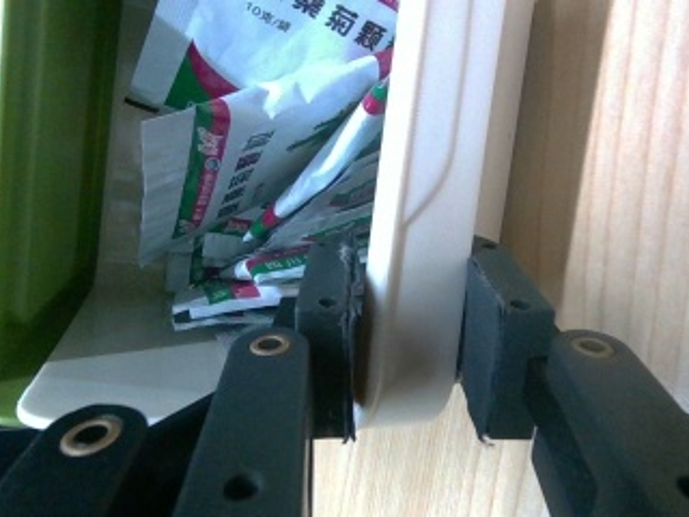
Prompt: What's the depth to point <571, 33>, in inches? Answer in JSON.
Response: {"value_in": 4.9}

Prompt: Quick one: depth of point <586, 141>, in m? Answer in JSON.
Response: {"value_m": 0.117}

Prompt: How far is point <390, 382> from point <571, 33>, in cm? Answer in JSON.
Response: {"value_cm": 10.6}

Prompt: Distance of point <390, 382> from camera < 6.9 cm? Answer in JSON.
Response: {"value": false}

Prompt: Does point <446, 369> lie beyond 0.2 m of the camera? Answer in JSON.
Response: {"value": false}

